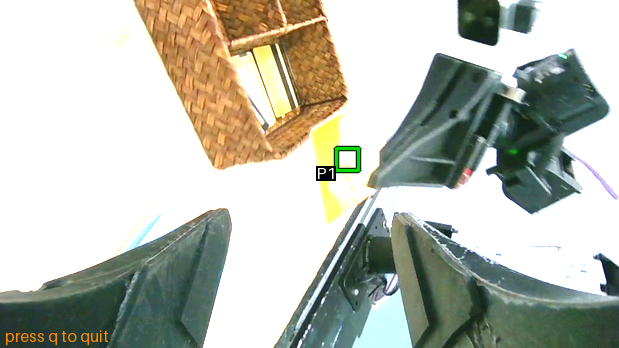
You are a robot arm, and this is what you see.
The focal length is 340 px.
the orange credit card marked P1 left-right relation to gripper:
right
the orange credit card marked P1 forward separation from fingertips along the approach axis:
2.6 inches
